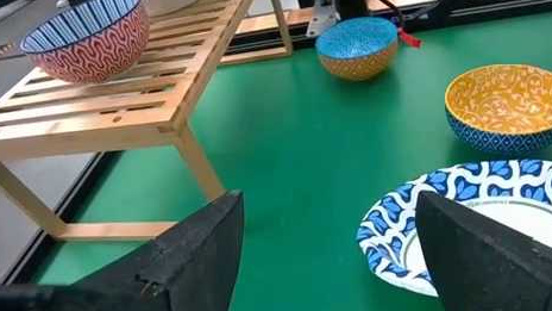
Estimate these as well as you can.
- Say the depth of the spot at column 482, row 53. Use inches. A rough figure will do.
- Approximately 21 inches
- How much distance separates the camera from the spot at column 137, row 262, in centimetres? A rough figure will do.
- Approximately 7 centimetres
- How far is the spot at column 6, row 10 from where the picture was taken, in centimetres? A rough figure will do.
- Approximately 459 centimetres
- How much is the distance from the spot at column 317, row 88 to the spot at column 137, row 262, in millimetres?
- Approximately 529 millimetres
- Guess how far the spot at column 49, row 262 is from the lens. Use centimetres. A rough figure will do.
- Approximately 47 centimetres
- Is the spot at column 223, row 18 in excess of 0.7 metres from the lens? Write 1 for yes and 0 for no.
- 0
